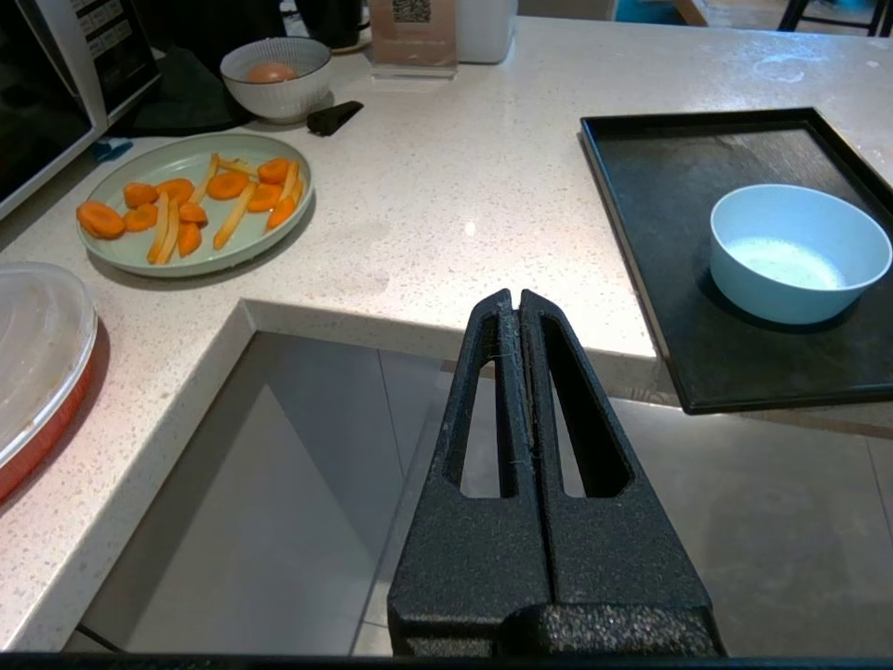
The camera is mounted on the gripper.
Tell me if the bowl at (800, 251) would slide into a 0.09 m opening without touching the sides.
Nope
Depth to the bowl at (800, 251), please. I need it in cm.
About 47.4 cm
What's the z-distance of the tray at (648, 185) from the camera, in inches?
About 21.5 in
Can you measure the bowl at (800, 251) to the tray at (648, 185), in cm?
About 14.1 cm
